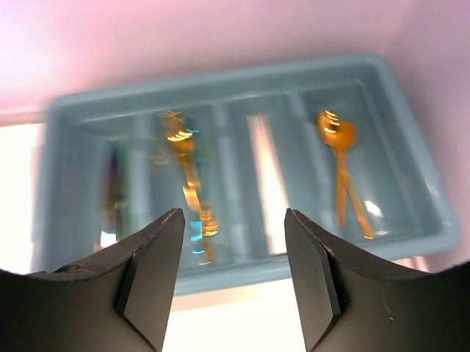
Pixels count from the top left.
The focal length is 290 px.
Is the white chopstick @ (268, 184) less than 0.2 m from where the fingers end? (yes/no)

no

